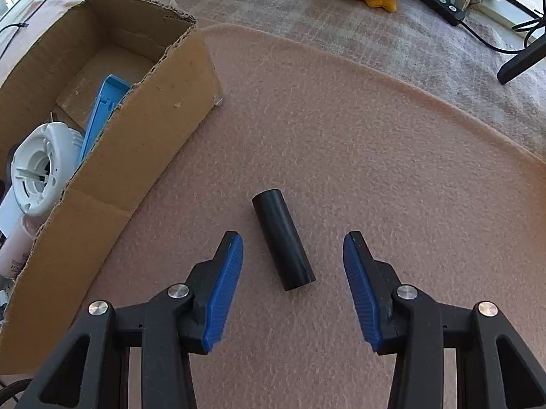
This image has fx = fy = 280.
<question>Should the camera swing right or left to carry the box near 146,43 away from the centre of the view?</question>
<answer>right</answer>
<question>From the point of view of a person staring straight into this camera, is the box near 146,43 toward their left or right?</question>
<answer>right</answer>
